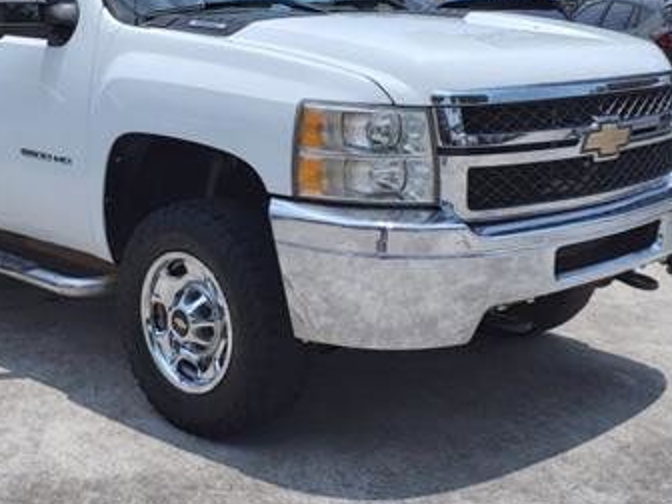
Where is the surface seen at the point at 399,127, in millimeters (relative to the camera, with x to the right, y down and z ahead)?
(194, -388, 3582)

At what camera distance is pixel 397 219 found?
3613 mm

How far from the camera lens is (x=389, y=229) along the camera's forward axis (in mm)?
3548

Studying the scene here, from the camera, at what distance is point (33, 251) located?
18.1 feet

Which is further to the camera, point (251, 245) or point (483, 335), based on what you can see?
point (483, 335)

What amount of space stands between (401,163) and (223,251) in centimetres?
68

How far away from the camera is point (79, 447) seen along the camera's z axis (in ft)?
13.3

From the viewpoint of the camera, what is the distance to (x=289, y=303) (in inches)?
147

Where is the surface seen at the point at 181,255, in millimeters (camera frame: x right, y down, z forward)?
(-543, 11, 4010)

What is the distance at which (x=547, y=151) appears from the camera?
390 centimetres

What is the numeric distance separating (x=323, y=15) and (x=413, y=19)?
0.40m

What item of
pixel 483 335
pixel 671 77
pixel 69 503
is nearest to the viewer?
pixel 69 503

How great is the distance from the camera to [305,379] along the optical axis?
4.01 meters

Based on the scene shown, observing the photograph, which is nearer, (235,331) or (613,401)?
(235,331)

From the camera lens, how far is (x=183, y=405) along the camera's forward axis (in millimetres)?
4102

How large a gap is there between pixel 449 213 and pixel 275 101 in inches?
25.8

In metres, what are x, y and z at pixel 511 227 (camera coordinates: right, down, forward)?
(0.56, -0.08, 3.81)

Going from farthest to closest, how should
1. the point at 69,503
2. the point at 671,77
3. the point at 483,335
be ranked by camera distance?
the point at 483,335 → the point at 671,77 → the point at 69,503

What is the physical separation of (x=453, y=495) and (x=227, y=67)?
1.58 metres

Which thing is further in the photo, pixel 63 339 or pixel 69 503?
pixel 63 339

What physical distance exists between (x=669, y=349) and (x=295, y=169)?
2.46 meters

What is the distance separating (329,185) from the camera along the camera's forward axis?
363cm

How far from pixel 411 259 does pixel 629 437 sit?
1277 mm
